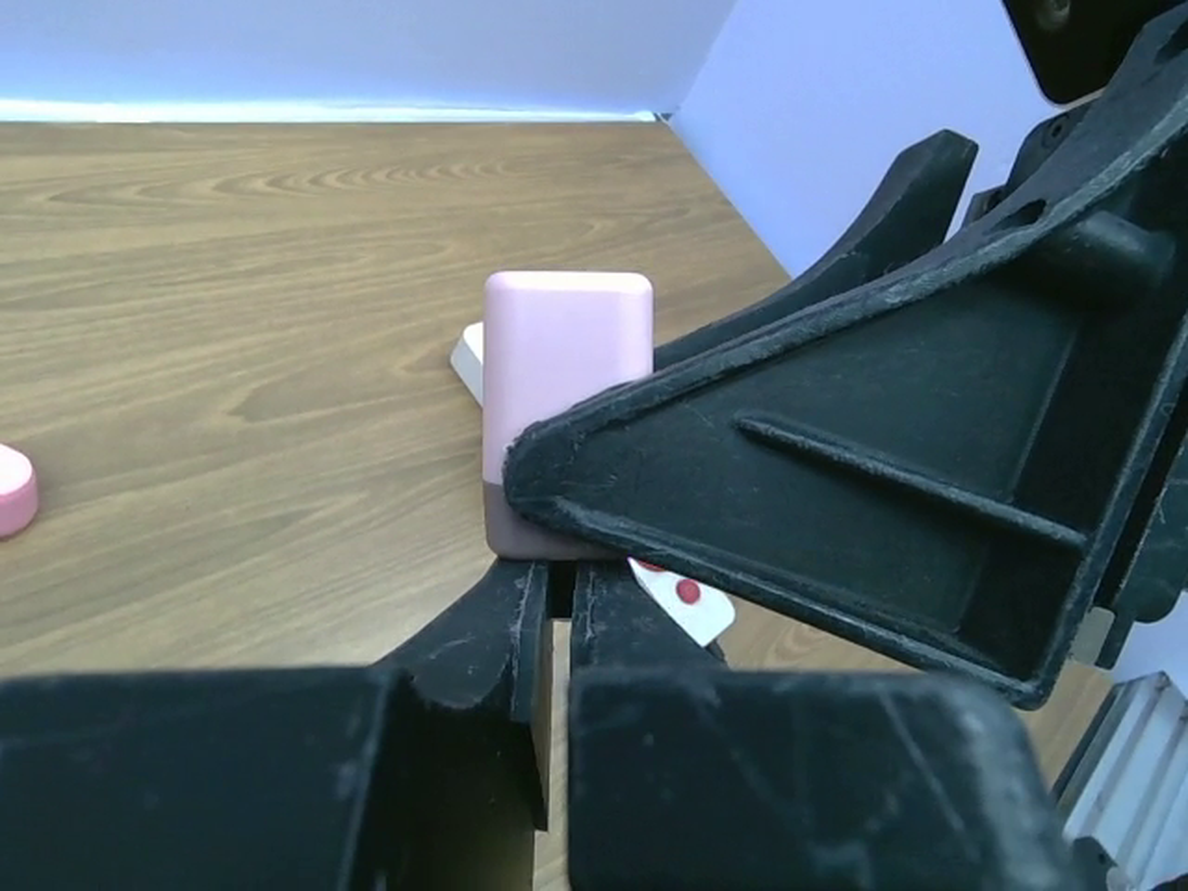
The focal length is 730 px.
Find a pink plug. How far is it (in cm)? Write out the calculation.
Position in the image: (19, 481)
Opposite edges: (19, 451), (19, 531)
Apparent size = 531 - 451 = 80 px
Real size ~ 3.6 cm
Distance from the camera = focal length * real size / apparent size = 730 * 3.6 / 80 = 32.9 cm
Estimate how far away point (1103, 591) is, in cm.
10.9
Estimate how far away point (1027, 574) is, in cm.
10.4
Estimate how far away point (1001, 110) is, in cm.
59.8
